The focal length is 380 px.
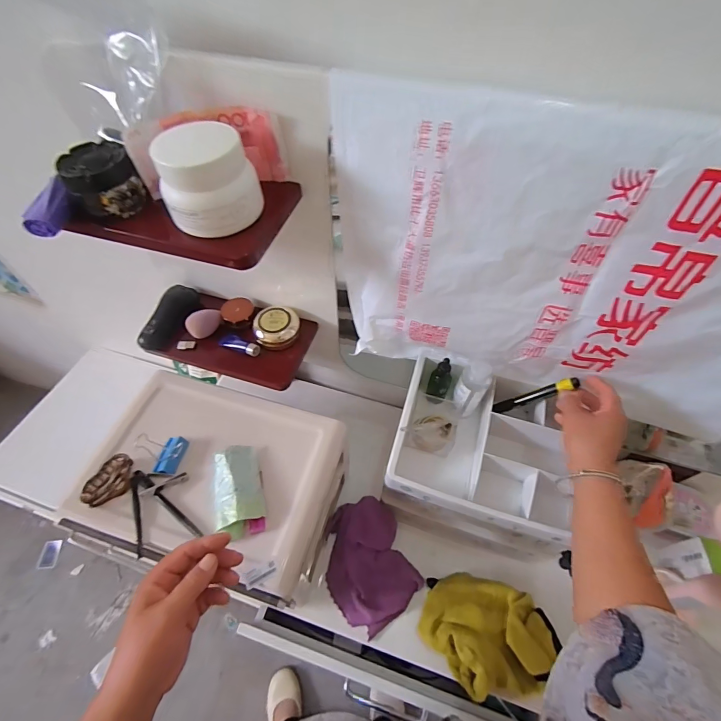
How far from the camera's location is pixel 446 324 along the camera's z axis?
0.482m

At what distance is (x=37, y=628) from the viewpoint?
1.194 metres

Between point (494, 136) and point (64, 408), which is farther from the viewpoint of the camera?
point (64, 408)

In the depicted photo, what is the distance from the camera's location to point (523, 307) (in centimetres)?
43.6

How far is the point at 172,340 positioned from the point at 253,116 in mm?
368

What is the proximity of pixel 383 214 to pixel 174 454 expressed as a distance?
15.65 inches

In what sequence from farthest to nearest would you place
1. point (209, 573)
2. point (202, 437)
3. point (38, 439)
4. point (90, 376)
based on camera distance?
point (90, 376) > point (38, 439) > point (202, 437) > point (209, 573)

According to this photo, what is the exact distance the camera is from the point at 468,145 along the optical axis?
328 millimetres

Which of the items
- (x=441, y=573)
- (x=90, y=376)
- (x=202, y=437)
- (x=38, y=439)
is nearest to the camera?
(x=202, y=437)

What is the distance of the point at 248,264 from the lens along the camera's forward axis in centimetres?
38.2

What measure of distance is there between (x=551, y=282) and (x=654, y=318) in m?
0.114

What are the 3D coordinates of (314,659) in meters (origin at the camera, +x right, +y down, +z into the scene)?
(-0.076, 0.499, 0.637)

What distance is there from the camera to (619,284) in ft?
1.259

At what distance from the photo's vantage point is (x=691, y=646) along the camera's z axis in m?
0.304

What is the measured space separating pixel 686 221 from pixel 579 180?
98 millimetres

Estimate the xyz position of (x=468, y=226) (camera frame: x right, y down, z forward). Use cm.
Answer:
(10.6, -13.2, 37.5)

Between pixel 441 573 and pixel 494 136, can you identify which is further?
pixel 441 573

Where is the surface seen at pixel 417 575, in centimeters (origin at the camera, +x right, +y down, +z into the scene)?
(9.1, 34.3, 60.9)

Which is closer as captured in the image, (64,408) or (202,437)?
(202,437)

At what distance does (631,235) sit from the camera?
347mm

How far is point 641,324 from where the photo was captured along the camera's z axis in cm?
41.5

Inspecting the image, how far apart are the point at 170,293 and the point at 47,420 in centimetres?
74.5

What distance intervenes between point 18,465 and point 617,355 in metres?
1.340
